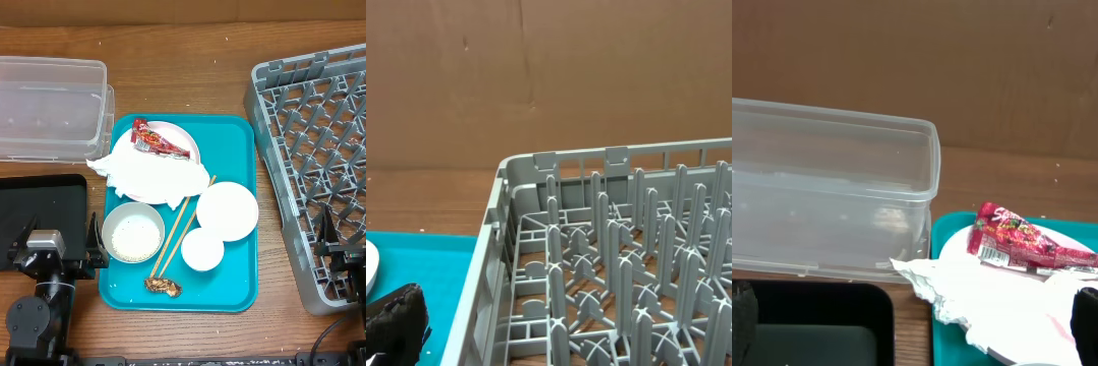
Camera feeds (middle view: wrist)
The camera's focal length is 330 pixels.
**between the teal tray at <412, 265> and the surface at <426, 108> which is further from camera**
the surface at <426, 108>

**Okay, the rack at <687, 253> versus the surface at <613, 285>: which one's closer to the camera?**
the rack at <687, 253>

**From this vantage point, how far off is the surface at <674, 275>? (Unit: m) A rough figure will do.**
0.34 m

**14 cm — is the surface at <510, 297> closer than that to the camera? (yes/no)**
no

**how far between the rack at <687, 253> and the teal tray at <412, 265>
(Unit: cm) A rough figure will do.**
32 cm

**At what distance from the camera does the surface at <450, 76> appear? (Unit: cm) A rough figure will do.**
60 cm

